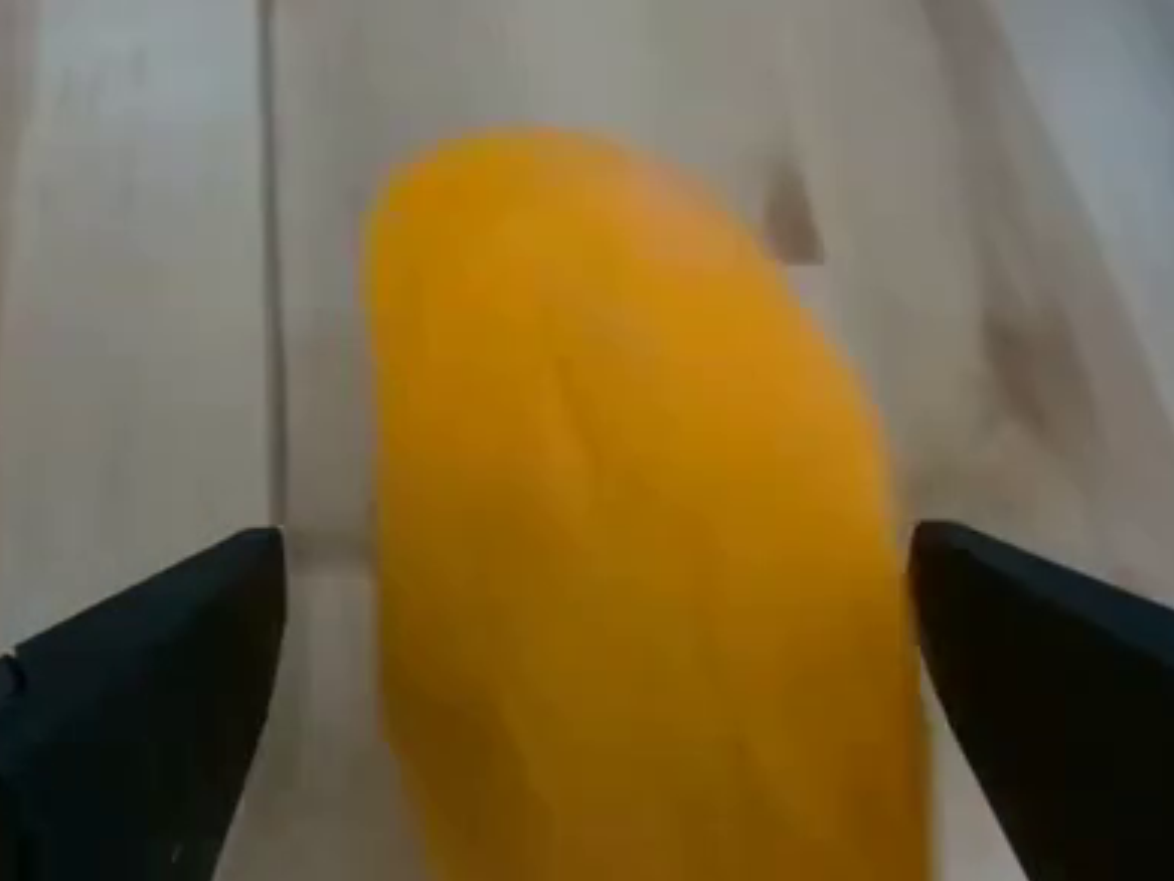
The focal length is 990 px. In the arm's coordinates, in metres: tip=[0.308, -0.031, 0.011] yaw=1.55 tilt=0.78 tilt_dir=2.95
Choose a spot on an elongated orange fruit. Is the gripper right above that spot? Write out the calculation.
Elongated orange fruit: at (626, 568)
Spot straight below the gripper: (624, 577)
Gap right in the image ≈ -0.006 m
Gap up in the image ≈ -0.005 m
Image right, in the arm's axes = (cos(yaw), sin(yaw)) = (cos(1.55), sin(1.55)) = (0.021, 1.000)
Image up, in the arm's axes = (-sin(yaw), cos(yaw)) = (-1.000, 0.021)
Move = gap right * image right + gap up * image up = -0.006 * (0.021, 1.000) + (-0.005) * (-1.000, 0.021) = (0.005, -0.006) m
New position = tip + move = (0.308, -0.031) + (0.005, -0.006) = (0.313, -0.037) m
Distance to move = sqrt(0.005^2 + (-0.006)^2) = 0.008 m
Lined up (within 0.02 m)? 0.008 < 0.02, so yes
